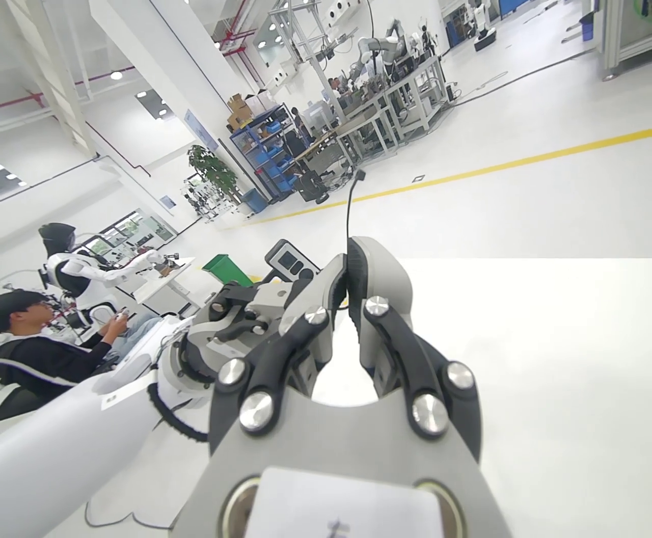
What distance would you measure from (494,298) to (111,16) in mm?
6118

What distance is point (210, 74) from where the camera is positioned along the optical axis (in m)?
4.129

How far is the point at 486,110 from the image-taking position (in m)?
2.944

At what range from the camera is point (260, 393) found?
2.43 inches

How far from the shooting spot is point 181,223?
6120 millimetres

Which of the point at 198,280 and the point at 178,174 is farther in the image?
the point at 178,174

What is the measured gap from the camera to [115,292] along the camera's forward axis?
210.7 centimetres

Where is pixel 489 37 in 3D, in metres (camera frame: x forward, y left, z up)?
(4.662, -2.960, 4.390)

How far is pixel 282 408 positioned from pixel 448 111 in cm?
464.9

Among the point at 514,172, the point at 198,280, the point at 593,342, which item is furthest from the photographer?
the point at 198,280

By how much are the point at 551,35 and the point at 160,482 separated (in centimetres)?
696.6

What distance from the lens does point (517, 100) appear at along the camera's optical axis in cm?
270.8

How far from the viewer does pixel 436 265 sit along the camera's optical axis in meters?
0.528

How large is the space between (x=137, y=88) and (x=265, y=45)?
3.257 m

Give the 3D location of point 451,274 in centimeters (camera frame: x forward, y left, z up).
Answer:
(48.5, -22.6, -4.9)

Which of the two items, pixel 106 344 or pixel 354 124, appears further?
pixel 354 124

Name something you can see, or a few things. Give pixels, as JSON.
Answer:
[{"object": "strap", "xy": [360, 175]}]

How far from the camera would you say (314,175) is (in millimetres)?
3839
